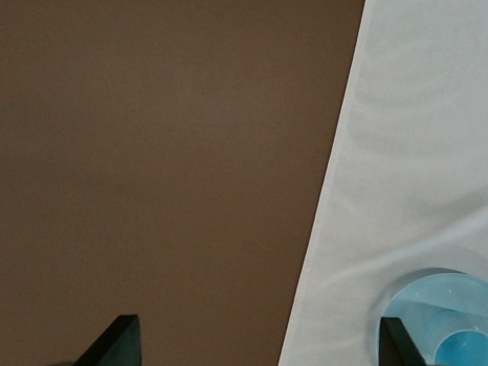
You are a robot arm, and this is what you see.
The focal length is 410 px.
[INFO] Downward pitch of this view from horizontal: 76°
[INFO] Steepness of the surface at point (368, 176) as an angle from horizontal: 0°
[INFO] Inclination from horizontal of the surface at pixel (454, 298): 2°
